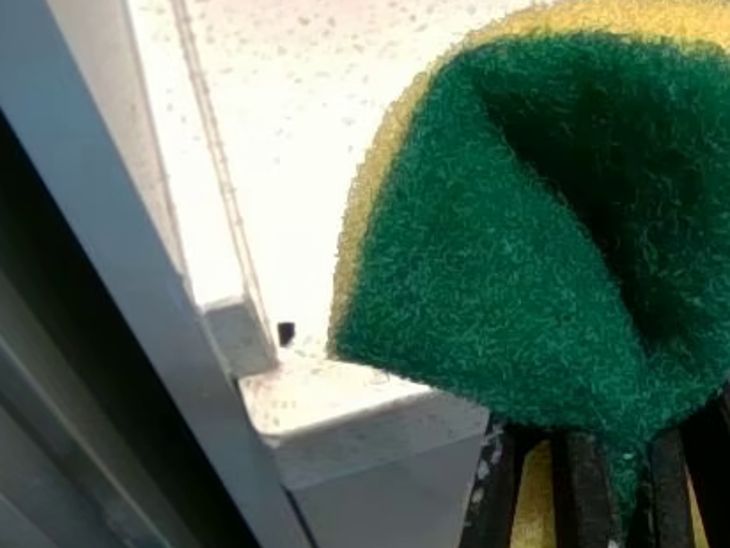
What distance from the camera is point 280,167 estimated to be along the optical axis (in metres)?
0.398

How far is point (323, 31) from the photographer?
0.431 metres

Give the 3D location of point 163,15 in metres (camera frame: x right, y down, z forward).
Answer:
(-0.062, -0.081, 0.385)

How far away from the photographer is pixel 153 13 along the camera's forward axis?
1.263 feet

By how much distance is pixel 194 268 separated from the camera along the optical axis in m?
0.322

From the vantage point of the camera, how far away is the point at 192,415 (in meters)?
0.352

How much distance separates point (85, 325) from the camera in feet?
1.068

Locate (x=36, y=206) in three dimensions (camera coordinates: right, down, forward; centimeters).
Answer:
(-7.8, -1.5, 29.1)

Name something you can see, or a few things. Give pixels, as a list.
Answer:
- folded green-and-yellow sponge (589,203)

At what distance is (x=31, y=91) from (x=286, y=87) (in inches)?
6.88

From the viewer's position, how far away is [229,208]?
1.171 feet

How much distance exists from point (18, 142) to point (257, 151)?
0.133 metres

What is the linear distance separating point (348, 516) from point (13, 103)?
0.719 feet

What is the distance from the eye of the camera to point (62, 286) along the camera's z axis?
313mm

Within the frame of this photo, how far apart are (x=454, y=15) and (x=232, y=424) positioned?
0.572 ft
